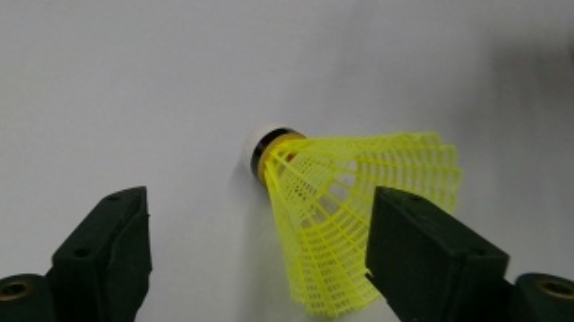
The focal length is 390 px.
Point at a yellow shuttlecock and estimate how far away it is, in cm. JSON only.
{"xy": [333, 203], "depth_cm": 16.2}
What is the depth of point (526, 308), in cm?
6.5
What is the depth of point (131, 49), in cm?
25.8
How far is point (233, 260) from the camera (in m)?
0.156
